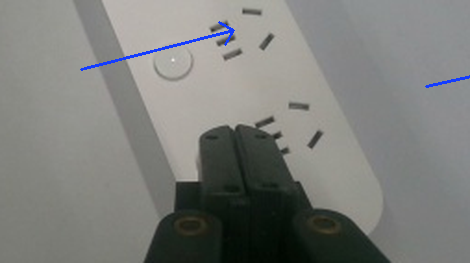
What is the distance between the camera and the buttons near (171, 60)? 6.1 inches
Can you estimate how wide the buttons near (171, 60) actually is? 0.6 inches
